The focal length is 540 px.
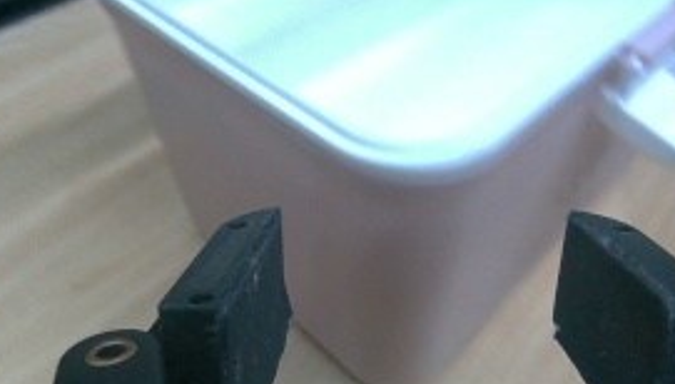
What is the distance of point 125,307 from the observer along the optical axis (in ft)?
0.82

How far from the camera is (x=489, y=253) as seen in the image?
0.18 metres

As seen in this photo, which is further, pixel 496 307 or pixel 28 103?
pixel 28 103

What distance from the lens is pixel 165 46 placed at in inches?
6.87

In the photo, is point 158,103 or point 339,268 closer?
point 339,268

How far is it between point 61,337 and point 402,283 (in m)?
0.16

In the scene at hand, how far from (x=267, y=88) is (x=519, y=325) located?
0.518 feet

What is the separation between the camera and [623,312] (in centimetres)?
7.5

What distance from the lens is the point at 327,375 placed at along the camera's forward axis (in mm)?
222

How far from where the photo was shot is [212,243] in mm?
88

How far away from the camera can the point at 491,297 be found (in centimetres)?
22.4

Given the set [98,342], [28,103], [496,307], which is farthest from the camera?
[28,103]

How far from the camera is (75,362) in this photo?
0.07 meters

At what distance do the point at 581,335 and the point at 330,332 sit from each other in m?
0.13

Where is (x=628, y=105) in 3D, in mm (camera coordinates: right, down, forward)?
(93, -27, 168)

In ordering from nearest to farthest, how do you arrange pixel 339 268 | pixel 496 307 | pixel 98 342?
pixel 98 342 < pixel 339 268 < pixel 496 307

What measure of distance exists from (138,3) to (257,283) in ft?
0.43

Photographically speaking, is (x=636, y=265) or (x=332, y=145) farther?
(x=332, y=145)

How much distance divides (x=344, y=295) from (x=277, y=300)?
0.295ft

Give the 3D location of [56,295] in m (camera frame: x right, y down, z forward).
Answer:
(-0.130, 0.048, 0.255)

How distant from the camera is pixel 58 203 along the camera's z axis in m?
0.30

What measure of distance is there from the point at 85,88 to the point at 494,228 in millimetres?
306

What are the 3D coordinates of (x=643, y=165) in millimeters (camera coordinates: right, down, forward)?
(178, -15, 303)
